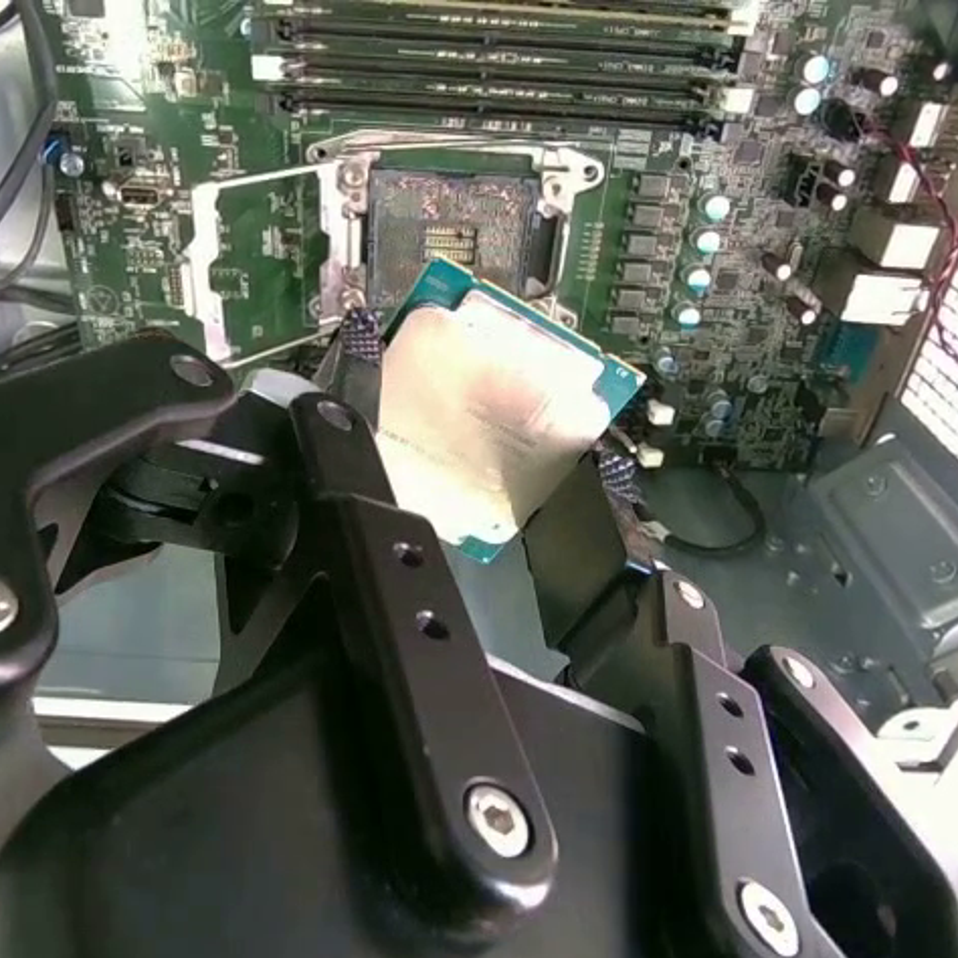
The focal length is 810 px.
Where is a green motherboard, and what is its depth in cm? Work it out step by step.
Position in the image: (281, 152)
Edge pixels: (63, 234), (845, 234)
Apparent size = 845 - 63 = 782 px
True size ≈ 28.5 cm
Distance = focal length × true size / apparent size = 810 × 28.5 / 782 = 29.5 cm
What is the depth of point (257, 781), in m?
0.063
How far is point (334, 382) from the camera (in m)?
0.129
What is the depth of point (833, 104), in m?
0.260
